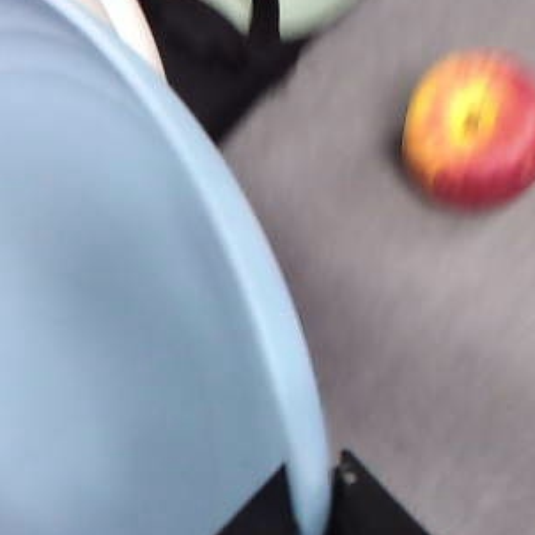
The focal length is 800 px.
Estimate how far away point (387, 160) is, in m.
0.45
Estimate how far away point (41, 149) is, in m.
0.17
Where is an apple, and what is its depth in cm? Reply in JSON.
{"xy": [475, 133], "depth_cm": 39.9}
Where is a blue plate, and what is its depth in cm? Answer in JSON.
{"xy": [27, 369], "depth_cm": 18.9}
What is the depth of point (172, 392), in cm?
16.1
